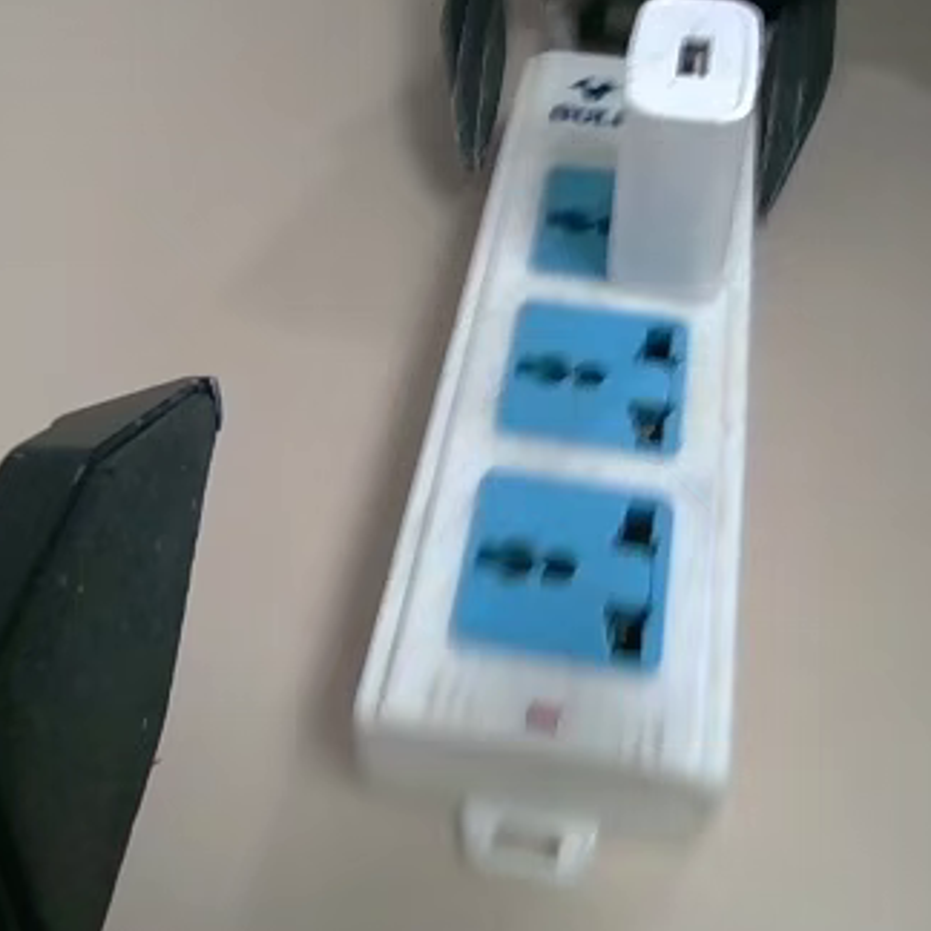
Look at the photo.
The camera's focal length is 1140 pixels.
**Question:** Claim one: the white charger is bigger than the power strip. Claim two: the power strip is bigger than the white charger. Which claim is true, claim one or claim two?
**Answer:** claim two

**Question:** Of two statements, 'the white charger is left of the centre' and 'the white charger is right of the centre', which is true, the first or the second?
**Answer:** the second

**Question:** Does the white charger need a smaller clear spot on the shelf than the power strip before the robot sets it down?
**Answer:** yes

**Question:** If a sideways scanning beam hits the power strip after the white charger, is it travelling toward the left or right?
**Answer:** left

